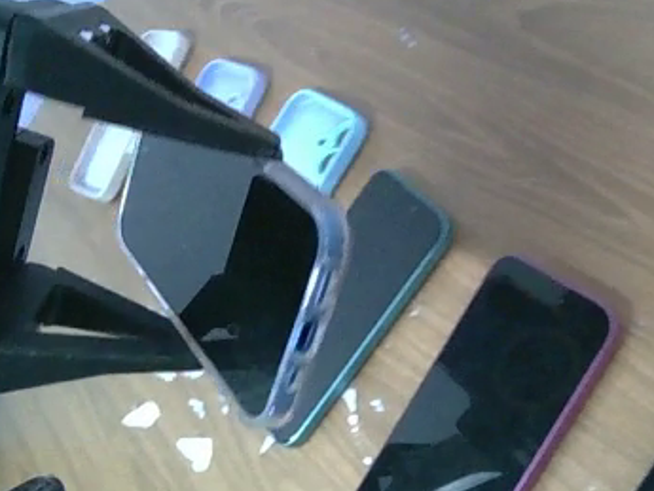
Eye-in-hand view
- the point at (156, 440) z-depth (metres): 0.473
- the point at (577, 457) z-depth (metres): 0.281
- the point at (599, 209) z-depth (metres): 0.313
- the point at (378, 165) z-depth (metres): 0.422
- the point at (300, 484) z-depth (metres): 0.378
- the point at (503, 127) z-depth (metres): 0.369
